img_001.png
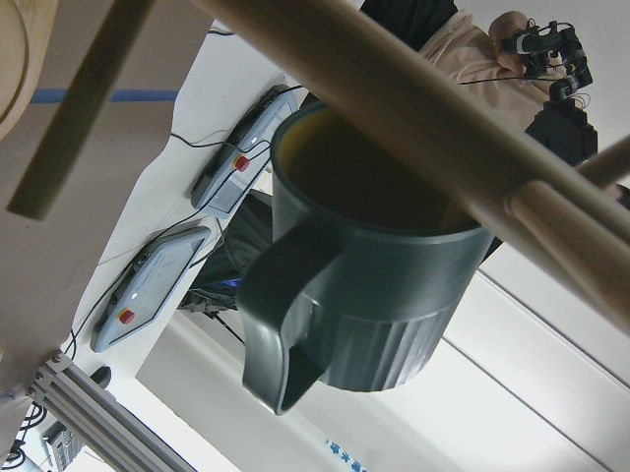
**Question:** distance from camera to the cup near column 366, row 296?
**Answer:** The depth of the cup near column 366, row 296 is 14.7 cm.

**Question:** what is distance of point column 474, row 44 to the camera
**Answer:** Point column 474, row 44 is at a depth of 126.9 cm.

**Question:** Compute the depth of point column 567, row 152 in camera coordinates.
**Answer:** The depth of point column 567, row 152 is 86.0 cm.

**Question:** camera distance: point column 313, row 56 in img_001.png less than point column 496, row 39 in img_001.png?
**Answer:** Yes.

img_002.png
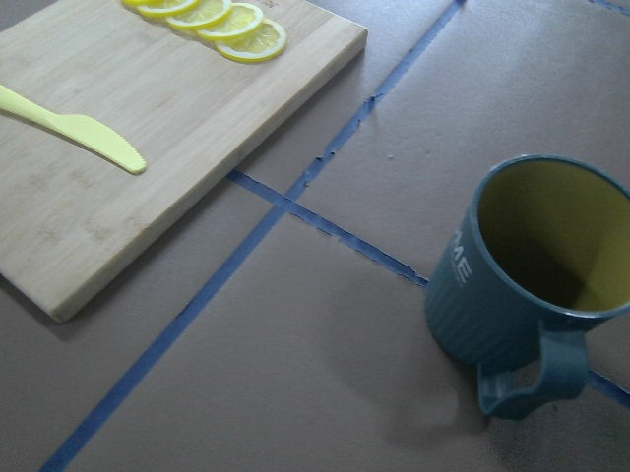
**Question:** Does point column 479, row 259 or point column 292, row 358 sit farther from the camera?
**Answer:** Of point column 479, row 259 and point column 292, row 358, the one with the larger depth is point column 292, row 358.

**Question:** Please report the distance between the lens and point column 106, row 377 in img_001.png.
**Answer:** Looking through the camera, point column 106, row 377 in img_001.png is about 117.3 cm away.

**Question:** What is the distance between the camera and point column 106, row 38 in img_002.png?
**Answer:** The camera sees point column 106, row 38 in img_002.png at a depth of 37.3 cm.

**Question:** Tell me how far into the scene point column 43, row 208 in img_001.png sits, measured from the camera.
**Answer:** Relative to the camera, point column 43, row 208 in img_001.png sits at a depth of 11.6 cm.

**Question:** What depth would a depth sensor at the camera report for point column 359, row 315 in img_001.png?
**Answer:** Point column 359, row 315 in img_001.png sits 15.3 cm from the camera.

